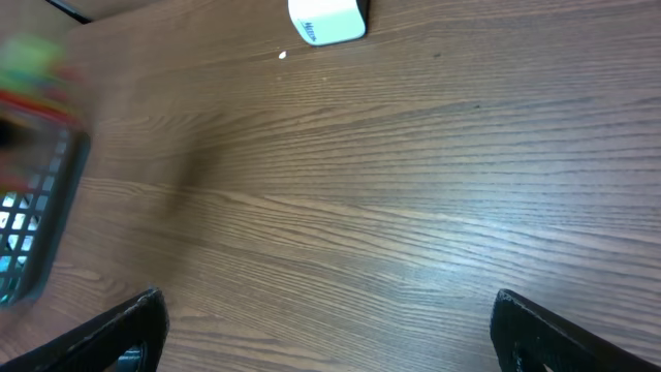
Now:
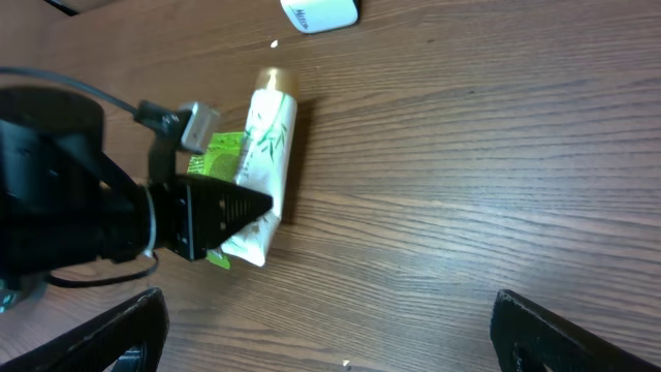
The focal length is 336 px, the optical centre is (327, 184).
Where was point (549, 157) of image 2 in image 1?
[554, 173]
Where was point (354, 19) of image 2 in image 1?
[362, 32]
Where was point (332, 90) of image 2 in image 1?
[338, 101]
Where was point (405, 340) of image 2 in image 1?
[408, 353]
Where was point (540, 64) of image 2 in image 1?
[546, 81]
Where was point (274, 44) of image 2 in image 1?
[282, 56]
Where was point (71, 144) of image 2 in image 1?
moved
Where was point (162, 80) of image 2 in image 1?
[171, 88]
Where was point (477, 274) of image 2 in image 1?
[481, 288]
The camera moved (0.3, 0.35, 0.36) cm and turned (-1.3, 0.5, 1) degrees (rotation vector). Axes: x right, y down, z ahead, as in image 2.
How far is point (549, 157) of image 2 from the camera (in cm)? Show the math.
Match in image 1: (554, 173)
Lens distortion: small
Without the rotation = (554, 173) rotated by (1.3, -0.5, -1) degrees = (550, 162)
Disparity in y = 162 - 157 = 5 px, too small to triangulate
Estimated depth: about 29.6 cm
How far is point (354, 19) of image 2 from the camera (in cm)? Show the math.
Match in image 1: (362, 32)
Lens distortion: small
Without the rotation = (362, 32) rotated by (1.3, -0.5, -1) degrees = (357, 22)
Disparity in x = 357 - 354 = 3 px, too small to triangulate
Estimated depth: about 41.4 cm
